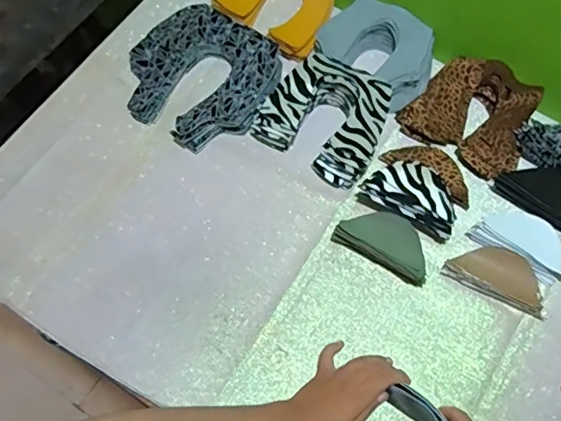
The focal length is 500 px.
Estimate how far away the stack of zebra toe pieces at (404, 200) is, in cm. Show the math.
Edge pixels: (358, 187), (451, 234)
Real size: about 13.0 cm
Size in the image = sqrt((451 - 358)^2 + (234 - 187)^2) = 104 px
Depth = focal length * real size / size in the image = 500 * 13.0 / 104 = 62.5 cm
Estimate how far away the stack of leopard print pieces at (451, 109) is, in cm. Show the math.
Edge pixels: (408, 103), (516, 168)
Real size: about 16.6 cm
Size in the image = sqrt((516 - 408)^2 + (168 - 103)^2) = 126 px
Depth = focal length * real size / size in the image = 500 * 16.6 / 126 = 65.9 cm
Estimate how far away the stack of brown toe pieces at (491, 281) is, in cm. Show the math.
Edge pixels: (444, 263), (542, 308)
Real size: about 13.3 cm
Size in the image = sqrt((542 - 444)^2 + (308 - 263)^2) = 108 px
Depth = focal length * real size / size in the image = 500 * 13.3 / 108 = 61.6 cm
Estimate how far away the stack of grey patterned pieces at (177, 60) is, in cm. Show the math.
Edge pixels: (130, 50), (253, 120)
Real size: about 19.6 cm
Size in the image = sqrt((253 - 130)^2 + (120 - 50)^2) = 142 px
Depth = focal length * real size / size in the image = 500 * 19.6 / 142 = 69.0 cm
